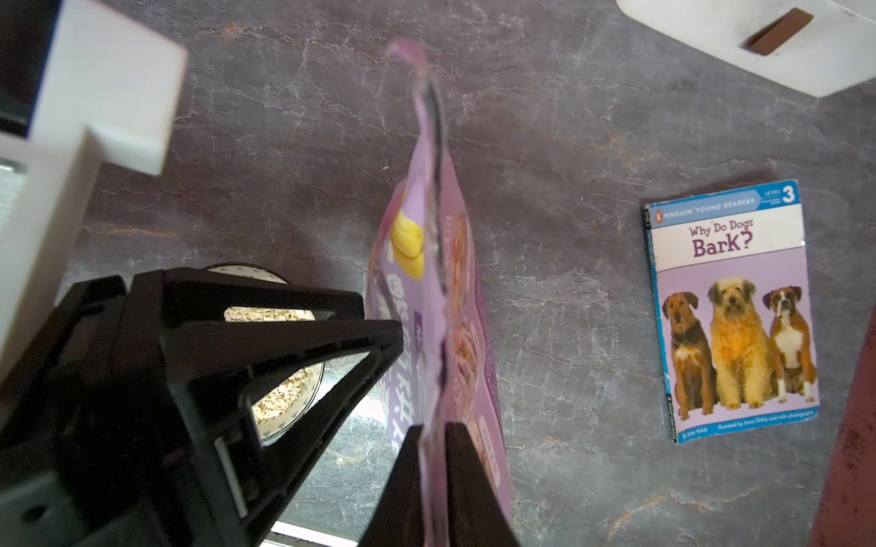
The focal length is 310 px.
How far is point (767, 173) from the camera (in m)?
0.328
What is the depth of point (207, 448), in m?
0.078
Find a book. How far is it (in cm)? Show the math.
Position in the image: (730, 307)
Edge pixels: (720, 192), (749, 429)
Apparent size = √((749 - 720)² + (429 - 192)²) = 239 px
Actual size ≈ 22.8 cm
Depth = focal length × actual size / apparent size = 310 × 22.8 / 239 = 29.6 cm
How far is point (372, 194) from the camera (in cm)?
27.8
